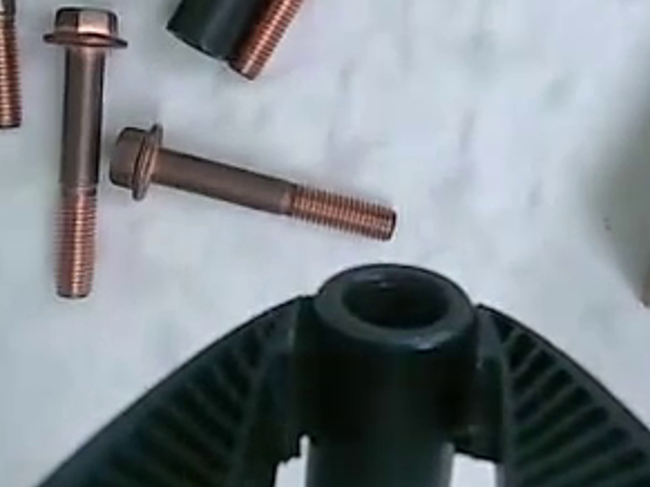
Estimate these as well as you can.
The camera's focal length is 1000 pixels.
Input: what depth is the surface at (242, 280) at
Tell me briefly.
Output: About 27.2 centimeters from the camera.
Input: Out of the surface at (77, 400) and the surface at (584, 436), which one is the farther away? Answer in a sentence.
Output: The surface at (77, 400) lies farther out.
Input: camera to the surface at (59, 30) distance pls
Tell me briefly.
Output: Roughly 24.8 centimeters.
Input: At what distance from the camera does the surface at (204, 77) appear? Tell me briefly.
Output: Around 26.7 centimeters.
Input: Let me know the depth of the surface at (360, 79). Answer in a sentence.
Output: It's 26.6 centimeters away.
